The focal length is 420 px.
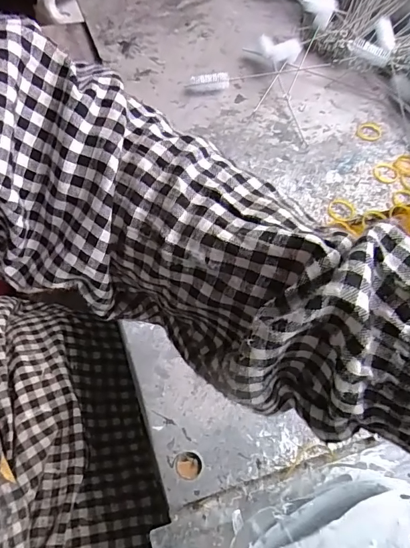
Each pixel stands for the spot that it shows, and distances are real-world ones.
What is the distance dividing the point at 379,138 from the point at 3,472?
0.528 metres

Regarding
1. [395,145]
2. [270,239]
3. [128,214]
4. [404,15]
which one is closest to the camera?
[270,239]

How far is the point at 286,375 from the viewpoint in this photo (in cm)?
18.4

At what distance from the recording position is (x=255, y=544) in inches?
11.62

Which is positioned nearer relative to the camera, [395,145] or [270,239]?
[270,239]

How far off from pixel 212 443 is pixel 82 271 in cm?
19.7

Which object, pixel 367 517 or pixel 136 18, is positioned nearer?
pixel 367 517

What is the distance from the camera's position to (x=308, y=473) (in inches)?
12.71

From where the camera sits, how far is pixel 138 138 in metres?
0.198

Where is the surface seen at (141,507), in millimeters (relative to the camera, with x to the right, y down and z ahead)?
(-61, 224, 391)

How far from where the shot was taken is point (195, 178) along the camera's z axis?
191 millimetres

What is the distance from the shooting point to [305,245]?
16.3cm

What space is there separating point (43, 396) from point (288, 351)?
320mm

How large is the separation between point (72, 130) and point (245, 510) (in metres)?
0.282

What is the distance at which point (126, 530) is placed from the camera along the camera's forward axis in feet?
1.220

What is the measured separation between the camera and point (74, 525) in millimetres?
366

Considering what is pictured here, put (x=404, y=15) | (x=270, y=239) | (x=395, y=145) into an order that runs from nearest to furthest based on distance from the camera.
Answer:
(x=270, y=239) → (x=395, y=145) → (x=404, y=15)

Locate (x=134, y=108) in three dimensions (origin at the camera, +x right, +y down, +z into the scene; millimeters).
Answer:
(-35, -81, 209)

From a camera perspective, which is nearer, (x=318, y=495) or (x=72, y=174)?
(x=72, y=174)

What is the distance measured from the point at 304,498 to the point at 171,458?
0.106 m

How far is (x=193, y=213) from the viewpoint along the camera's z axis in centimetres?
18.6

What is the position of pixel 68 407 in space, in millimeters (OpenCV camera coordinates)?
(-137, 134, 412)

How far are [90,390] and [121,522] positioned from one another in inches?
5.58
